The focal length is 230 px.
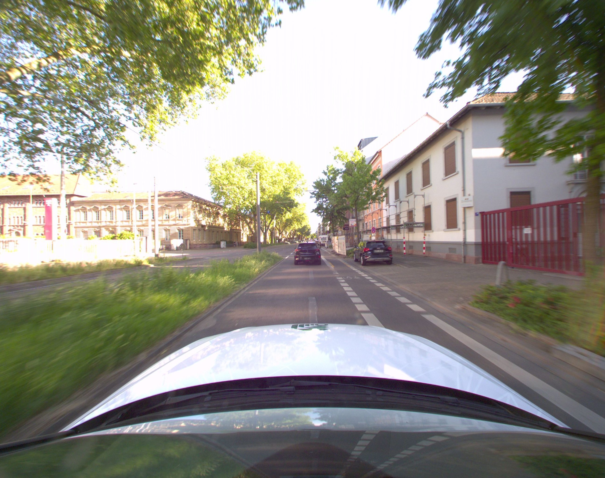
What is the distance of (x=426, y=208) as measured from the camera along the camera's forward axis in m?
16.7

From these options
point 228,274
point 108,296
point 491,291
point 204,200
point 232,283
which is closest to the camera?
point 108,296

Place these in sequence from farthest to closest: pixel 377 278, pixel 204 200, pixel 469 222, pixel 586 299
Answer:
pixel 204 200, pixel 469 222, pixel 377 278, pixel 586 299

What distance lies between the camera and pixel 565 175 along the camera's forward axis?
3605 millimetres

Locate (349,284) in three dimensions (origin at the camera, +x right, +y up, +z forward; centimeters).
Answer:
(149, -160, 786)

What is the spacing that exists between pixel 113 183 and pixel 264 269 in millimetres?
13365

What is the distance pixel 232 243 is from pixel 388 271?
55.6 metres

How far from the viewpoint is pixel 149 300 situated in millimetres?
4127

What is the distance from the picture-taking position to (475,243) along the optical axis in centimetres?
1167

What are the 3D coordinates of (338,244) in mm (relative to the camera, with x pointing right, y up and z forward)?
(3309, -673, 23684)

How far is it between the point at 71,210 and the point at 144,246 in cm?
2802

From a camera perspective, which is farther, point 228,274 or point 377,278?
point 377,278

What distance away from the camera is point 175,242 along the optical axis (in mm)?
40569

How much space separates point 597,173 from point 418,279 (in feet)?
19.2

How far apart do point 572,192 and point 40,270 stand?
26075 millimetres

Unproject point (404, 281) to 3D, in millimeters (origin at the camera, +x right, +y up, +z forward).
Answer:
(3593, -1582, 8342)

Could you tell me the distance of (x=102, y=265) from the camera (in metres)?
12.3

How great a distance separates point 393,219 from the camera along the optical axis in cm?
2311

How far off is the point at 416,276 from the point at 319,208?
1217 inches

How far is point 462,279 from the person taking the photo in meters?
8.11

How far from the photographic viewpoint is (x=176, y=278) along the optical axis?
6570 millimetres

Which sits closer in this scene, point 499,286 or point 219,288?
point 499,286

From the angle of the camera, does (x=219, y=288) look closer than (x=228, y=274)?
Yes
